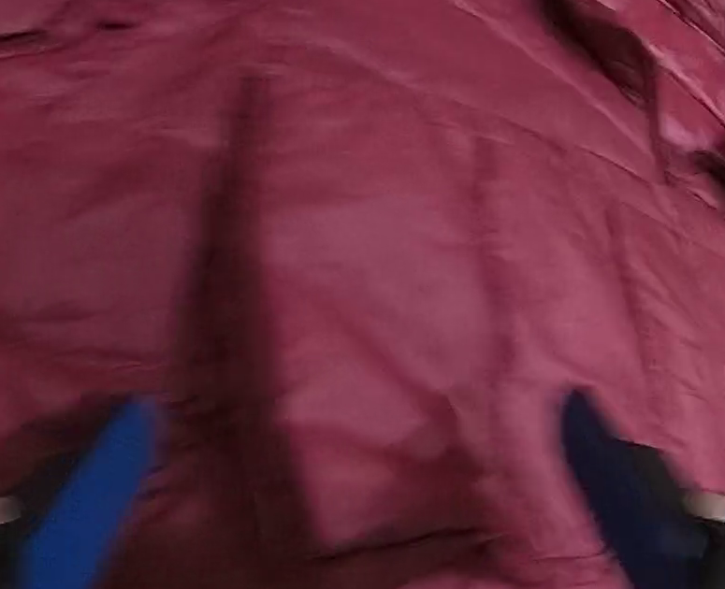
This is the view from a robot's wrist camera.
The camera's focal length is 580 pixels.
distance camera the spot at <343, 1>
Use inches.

about 7 inches

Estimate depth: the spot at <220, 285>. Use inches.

about 5 inches

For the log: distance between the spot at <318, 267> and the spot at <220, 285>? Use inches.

about 1 inch

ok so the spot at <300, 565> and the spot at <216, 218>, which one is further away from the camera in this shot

the spot at <216, 218>

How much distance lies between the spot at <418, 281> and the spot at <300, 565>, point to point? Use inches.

about 3 inches

